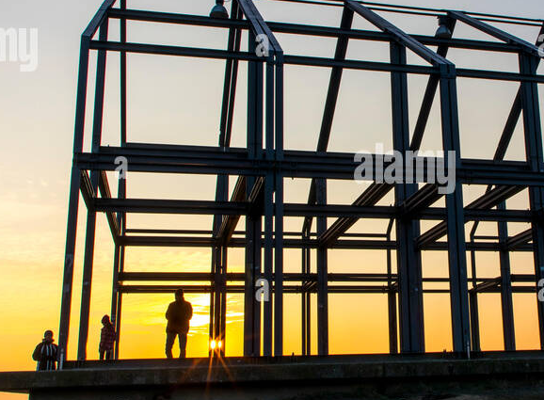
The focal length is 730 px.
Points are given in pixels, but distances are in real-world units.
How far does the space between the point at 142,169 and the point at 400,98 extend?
6978 mm

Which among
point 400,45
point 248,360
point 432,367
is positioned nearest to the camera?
point 432,367

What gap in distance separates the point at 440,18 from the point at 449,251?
8954mm

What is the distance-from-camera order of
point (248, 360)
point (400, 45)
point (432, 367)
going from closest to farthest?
1. point (432, 367)
2. point (248, 360)
3. point (400, 45)

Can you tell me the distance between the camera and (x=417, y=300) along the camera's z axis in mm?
18031

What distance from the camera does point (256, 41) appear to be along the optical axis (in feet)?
54.8

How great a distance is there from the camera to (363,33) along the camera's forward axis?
19283 millimetres

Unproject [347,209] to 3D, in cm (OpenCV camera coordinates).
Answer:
(196, 24, 1873)

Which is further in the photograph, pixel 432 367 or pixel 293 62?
pixel 293 62

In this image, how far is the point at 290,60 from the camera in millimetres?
16532

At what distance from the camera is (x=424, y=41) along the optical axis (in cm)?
2006

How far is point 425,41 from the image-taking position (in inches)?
782

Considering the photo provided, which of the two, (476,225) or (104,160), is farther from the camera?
(476,225)

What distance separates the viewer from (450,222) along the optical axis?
14.9 metres

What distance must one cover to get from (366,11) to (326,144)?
3.71m

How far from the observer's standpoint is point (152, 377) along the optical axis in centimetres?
1180

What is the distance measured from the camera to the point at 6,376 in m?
11.6

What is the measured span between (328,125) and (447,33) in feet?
14.8

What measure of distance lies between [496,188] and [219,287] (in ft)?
27.5

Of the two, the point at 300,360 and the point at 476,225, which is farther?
the point at 476,225

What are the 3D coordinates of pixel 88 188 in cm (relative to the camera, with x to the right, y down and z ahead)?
(-377, -23, 1620)

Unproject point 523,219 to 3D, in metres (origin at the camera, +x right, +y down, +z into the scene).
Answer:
(7.31, 0.56, 20.30)

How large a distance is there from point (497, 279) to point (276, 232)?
1075 cm
